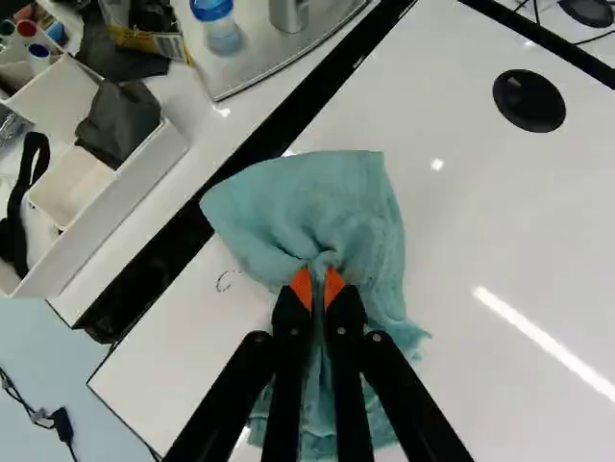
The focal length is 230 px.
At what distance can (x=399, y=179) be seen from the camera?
0.774 feet

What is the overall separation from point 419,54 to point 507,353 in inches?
13.20

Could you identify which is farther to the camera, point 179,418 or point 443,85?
point 443,85

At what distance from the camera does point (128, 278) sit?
264 mm

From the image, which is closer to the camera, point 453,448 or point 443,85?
point 453,448

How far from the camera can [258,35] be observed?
1.100 ft

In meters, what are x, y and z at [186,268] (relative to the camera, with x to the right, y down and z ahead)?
(-0.120, 0.027, 0.213)

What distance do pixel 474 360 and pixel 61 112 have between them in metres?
0.507

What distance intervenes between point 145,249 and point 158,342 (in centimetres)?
12.4

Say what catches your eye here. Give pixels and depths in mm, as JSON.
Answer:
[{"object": "towel", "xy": [327, 201], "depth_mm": 204}, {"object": "white tray", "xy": [107, 211], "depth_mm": 253}]

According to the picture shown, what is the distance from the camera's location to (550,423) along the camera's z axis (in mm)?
183

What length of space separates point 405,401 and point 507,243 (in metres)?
0.207

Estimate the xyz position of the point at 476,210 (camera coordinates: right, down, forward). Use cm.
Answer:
(16.1, -2.9, 22.8)

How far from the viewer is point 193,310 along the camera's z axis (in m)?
0.205

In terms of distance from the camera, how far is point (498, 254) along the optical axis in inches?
8.57

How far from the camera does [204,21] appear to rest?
1.008 ft

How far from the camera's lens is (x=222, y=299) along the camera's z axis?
207 mm

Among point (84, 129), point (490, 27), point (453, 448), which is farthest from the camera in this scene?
point (490, 27)
